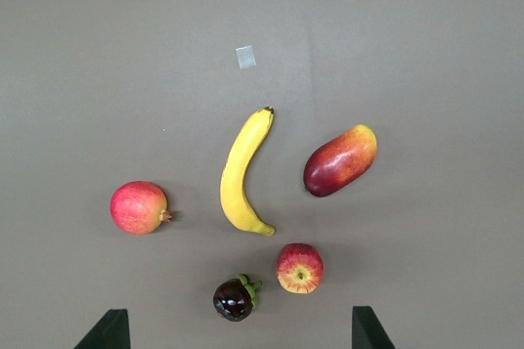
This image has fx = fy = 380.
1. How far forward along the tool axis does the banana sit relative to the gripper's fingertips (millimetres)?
about 387mm
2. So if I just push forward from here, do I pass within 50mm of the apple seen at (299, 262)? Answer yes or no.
no
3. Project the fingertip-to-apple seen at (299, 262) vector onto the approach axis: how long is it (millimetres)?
about 365mm
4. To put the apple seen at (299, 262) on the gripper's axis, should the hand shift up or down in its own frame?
down
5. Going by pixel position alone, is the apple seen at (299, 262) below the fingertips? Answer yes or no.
no
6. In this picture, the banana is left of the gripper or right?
left
